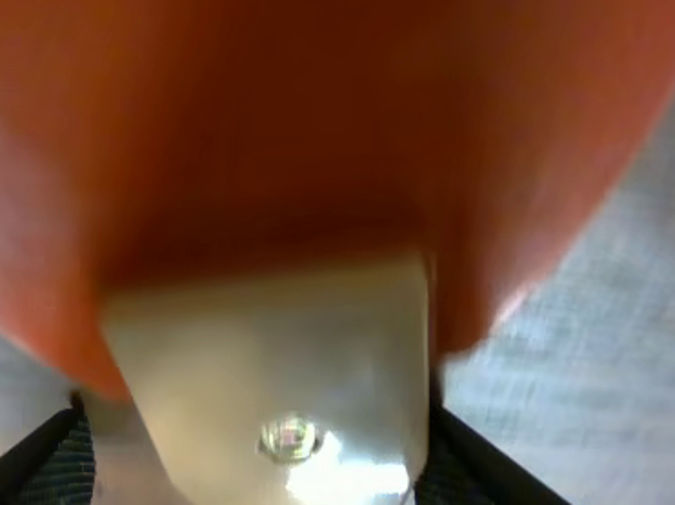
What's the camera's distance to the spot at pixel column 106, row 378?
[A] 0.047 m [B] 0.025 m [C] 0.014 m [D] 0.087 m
D
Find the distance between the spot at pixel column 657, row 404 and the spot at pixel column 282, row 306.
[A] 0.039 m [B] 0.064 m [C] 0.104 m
B
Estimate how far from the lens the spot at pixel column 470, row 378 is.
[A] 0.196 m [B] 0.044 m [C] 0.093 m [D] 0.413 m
C
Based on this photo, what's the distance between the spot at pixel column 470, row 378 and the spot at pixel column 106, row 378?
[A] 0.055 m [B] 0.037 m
A
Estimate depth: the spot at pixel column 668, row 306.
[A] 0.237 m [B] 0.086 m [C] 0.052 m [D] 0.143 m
B
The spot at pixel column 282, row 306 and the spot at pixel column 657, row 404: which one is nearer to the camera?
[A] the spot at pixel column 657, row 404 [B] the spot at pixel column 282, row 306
B
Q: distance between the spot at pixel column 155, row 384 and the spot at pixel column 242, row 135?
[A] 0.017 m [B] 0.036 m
B
